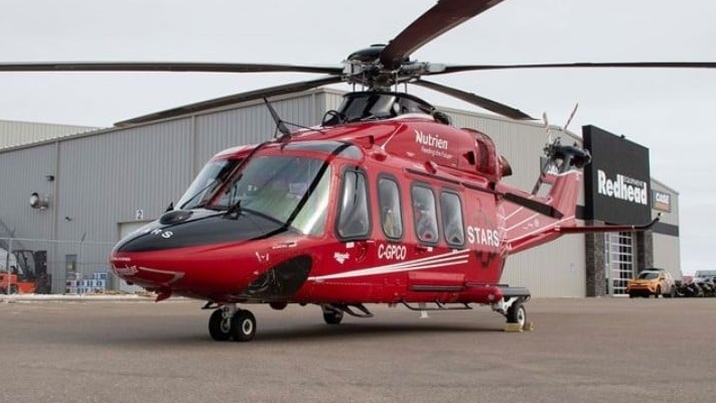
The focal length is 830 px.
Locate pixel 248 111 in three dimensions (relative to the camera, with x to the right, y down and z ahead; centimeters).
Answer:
(-387, -317, 2921)

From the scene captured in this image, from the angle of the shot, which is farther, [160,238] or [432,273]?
[432,273]

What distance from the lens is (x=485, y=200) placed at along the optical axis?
519 inches

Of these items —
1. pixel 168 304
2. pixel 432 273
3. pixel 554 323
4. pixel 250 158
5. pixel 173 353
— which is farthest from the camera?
pixel 168 304

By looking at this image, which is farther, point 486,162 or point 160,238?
point 486,162

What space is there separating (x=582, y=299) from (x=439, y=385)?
27812mm

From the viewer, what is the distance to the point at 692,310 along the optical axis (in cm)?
2063

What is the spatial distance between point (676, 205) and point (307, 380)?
5584 centimetres

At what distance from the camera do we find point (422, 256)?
37.1ft

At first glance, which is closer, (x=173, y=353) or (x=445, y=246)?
(x=173, y=353)

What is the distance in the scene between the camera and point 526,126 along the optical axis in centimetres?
3544

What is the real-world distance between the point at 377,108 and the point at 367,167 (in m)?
1.49

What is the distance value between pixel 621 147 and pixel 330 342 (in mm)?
35902

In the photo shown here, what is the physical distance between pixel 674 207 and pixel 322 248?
171 feet

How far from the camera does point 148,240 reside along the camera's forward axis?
8312 mm

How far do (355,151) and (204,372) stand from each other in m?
4.41

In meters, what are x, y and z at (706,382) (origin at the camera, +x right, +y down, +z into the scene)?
(2.78, 1.44, 6.64)

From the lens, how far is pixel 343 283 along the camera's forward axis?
991cm

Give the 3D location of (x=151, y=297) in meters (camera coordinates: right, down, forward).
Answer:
(-6.94, 3.23, 27.81)

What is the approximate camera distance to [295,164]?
9647 millimetres

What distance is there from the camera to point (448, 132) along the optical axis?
12422 millimetres

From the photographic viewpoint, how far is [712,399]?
18.9 ft

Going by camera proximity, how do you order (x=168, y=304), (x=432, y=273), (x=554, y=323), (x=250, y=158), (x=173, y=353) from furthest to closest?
(x=168, y=304) > (x=554, y=323) > (x=432, y=273) > (x=250, y=158) > (x=173, y=353)
